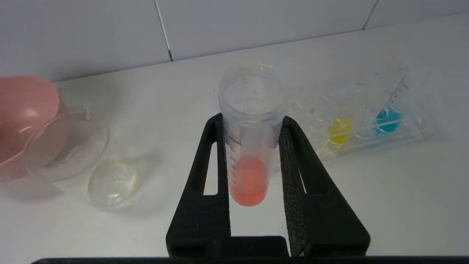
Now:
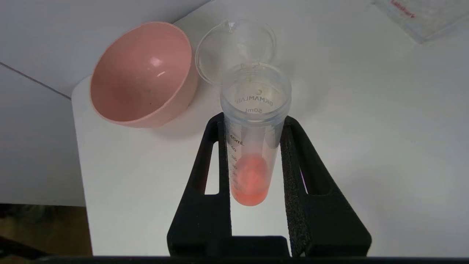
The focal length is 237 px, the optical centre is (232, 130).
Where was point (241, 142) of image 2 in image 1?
moved
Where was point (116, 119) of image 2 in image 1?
out of view
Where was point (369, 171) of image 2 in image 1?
out of view
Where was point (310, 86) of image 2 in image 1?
[168, 185]
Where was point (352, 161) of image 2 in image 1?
out of view
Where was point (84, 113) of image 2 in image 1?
out of view
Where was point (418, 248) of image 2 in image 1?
out of view
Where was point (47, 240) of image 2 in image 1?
out of view
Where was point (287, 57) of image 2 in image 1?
[162, 149]
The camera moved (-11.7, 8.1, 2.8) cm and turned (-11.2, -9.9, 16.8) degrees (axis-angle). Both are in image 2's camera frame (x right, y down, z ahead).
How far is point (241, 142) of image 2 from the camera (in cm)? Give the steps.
In image 1: it moved, so can't triangulate
Depth ≈ 11.4 cm
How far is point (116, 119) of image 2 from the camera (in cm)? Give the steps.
In image 1: out of view, so can't triangulate
Depth ≈ 29.8 cm
